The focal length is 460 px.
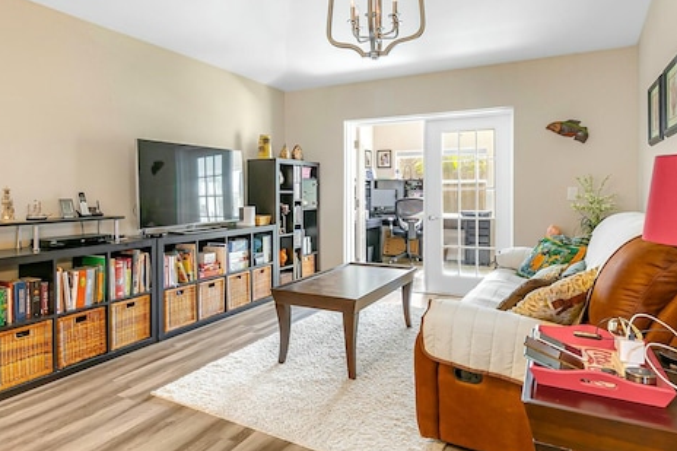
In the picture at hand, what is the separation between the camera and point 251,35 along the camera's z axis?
3.82 metres

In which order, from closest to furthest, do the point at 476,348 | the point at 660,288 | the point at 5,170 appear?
the point at 660,288 → the point at 476,348 → the point at 5,170

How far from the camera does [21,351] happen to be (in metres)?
2.66

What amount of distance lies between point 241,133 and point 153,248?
196 centimetres

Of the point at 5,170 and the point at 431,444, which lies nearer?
the point at 431,444

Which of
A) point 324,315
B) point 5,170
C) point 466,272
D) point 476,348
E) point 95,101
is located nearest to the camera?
point 476,348

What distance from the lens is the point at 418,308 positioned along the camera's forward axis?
179 inches

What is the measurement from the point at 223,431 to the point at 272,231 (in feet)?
8.93

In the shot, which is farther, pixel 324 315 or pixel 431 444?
pixel 324 315

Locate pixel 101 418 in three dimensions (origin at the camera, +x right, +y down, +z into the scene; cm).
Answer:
(-124, 100, 241)

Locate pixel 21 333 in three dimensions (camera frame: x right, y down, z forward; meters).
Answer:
(-1.87, 0.63, 2.66)

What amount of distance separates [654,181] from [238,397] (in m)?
2.23

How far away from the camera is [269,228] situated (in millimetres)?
4781

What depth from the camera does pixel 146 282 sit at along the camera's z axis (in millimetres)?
3479

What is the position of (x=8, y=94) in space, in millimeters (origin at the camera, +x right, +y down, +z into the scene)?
(-2183, -867, 2862)

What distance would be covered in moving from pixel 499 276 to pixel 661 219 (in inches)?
91.7

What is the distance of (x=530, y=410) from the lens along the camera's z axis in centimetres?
121

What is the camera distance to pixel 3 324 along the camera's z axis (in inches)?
101

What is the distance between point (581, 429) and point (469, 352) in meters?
0.88

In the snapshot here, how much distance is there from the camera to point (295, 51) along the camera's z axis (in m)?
4.24

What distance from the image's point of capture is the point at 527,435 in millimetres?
2017

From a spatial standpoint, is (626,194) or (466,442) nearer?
(466,442)

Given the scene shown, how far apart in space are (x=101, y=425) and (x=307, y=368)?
4.02 feet
